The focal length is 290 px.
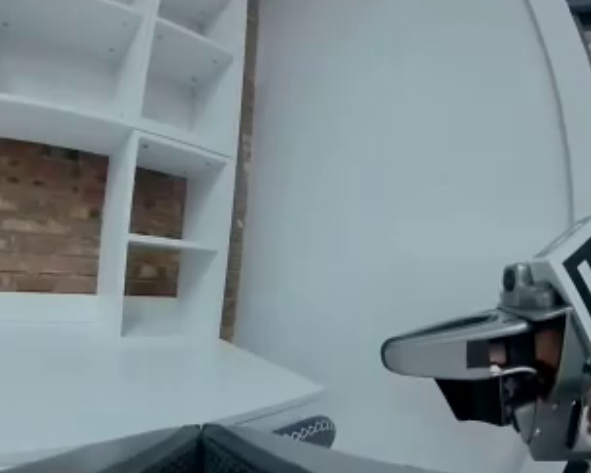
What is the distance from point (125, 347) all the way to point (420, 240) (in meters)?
0.78

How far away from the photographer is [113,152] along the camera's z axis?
707 mm

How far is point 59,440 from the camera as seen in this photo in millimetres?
197

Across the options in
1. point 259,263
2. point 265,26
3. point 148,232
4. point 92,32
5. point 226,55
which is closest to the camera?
point 92,32

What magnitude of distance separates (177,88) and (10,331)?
0.93 m

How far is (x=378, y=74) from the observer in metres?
0.93

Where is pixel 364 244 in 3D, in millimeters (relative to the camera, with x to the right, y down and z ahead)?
(203, 21, 901)

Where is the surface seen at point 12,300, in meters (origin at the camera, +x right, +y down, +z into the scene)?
(-0.720, 0.147, 0.515)

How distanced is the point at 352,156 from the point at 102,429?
0.95 m

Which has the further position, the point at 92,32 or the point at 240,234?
the point at 240,234

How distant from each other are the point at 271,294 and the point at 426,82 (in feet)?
2.78

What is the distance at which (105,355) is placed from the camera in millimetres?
457

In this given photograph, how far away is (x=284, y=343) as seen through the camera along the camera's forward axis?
3.345 ft

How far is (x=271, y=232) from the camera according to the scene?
1.14m

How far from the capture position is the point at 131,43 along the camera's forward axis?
672 millimetres

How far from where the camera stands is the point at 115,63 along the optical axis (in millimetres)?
763

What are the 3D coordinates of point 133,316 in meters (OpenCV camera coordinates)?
(-0.475, 0.233, 0.755)

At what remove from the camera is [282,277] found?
1.07 meters

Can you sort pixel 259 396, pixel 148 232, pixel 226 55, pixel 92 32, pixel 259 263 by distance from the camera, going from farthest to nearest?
pixel 259 263, pixel 148 232, pixel 226 55, pixel 92 32, pixel 259 396

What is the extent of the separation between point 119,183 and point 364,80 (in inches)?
32.39

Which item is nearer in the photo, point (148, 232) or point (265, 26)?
point (148, 232)

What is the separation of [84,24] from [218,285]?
822 millimetres

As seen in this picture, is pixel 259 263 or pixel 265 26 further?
pixel 265 26
